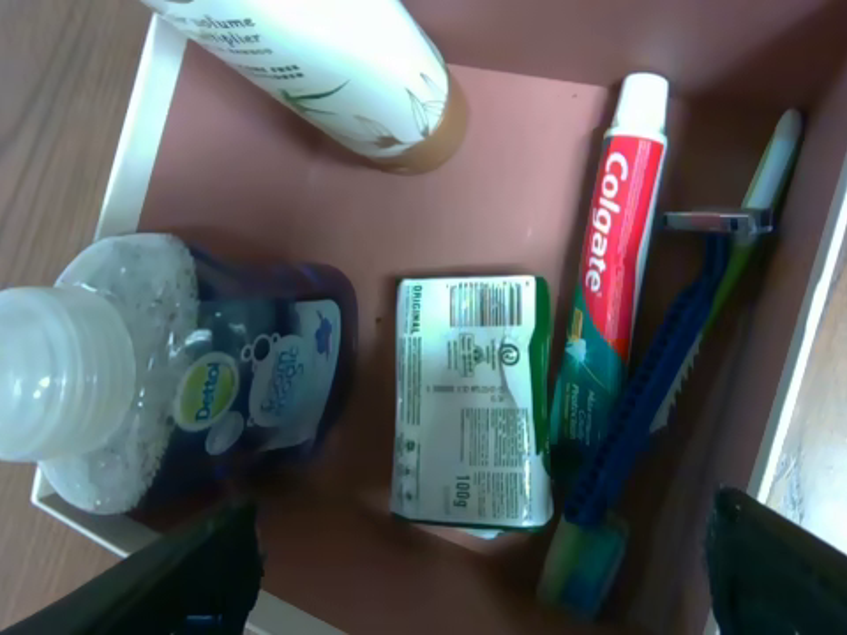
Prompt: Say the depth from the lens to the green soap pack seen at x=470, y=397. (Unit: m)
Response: 0.20 meters

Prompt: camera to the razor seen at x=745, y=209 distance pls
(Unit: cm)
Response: 19 centimeters

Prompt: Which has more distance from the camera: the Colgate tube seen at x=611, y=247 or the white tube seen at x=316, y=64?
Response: the Colgate tube

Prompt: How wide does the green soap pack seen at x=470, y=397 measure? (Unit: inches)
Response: 2 inches

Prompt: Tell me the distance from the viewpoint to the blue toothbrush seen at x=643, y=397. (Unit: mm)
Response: 189 millimeters

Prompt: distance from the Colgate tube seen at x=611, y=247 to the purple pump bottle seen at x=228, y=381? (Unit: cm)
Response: 13 centimeters

